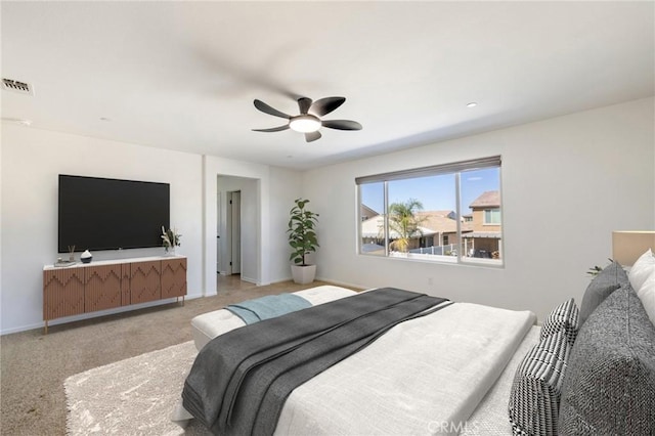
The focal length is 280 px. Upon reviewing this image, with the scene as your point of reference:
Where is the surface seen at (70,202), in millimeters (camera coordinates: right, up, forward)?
(-3350, 206, 3691)

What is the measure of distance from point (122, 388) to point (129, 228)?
265 cm

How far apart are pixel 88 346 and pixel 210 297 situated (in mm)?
2007

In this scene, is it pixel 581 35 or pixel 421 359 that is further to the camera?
pixel 581 35

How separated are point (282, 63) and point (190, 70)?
0.74m

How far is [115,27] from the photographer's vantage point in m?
1.75

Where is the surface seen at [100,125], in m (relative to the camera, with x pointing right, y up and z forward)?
(-2.73, 1.12, 3.42)

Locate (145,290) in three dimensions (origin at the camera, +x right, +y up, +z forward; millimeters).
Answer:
(-2538, -1008, 3963)

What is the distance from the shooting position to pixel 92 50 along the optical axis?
1969mm

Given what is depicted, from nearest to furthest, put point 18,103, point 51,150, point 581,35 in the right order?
point 581,35, point 18,103, point 51,150

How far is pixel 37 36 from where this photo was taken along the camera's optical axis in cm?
181

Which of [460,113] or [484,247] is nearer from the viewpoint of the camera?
[460,113]

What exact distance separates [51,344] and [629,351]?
14.5ft

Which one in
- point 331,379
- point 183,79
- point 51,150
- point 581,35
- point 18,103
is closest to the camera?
point 331,379

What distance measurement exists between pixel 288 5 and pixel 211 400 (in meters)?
2.13

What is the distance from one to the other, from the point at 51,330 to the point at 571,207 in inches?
247

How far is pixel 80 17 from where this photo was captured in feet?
5.48

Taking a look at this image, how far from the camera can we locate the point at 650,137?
2.79 metres

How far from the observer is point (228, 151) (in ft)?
15.6

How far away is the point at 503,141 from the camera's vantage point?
12.2ft

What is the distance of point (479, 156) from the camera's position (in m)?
3.92

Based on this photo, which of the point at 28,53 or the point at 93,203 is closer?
the point at 28,53

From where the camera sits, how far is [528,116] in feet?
10.7
